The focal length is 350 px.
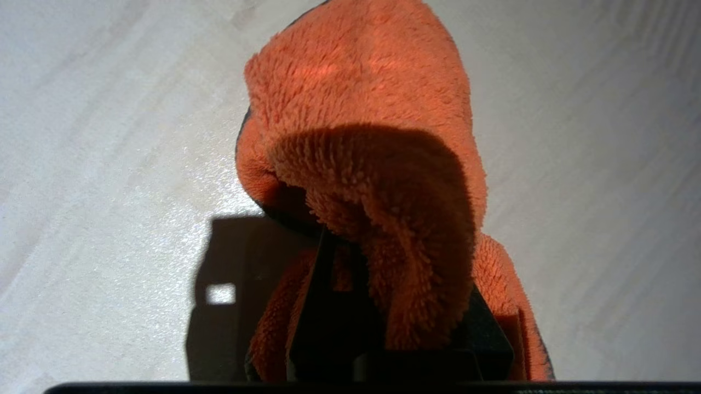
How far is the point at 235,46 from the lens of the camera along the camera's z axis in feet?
0.49

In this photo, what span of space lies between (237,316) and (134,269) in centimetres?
4.1

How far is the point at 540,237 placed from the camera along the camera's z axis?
162 mm

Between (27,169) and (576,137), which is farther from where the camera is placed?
(576,137)

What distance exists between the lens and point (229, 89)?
0.15 metres

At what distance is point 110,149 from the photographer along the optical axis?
0.443 feet

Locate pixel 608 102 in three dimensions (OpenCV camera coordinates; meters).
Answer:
(0.131, -0.050, 0.181)

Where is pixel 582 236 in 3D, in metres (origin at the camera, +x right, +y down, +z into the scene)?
(0.108, 0.017, 0.166)

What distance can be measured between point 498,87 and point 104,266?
18.4 cm

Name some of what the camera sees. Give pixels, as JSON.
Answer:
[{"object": "cloth", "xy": [372, 164]}]

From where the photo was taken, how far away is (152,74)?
142 mm

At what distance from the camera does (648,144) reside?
181 mm

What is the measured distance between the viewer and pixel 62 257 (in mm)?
126

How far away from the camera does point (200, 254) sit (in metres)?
0.14

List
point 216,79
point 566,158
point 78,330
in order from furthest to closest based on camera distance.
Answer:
point 566,158, point 216,79, point 78,330

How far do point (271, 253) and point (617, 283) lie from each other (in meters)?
0.16

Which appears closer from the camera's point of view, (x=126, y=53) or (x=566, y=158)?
(x=126, y=53)

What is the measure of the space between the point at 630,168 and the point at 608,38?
0.07 metres
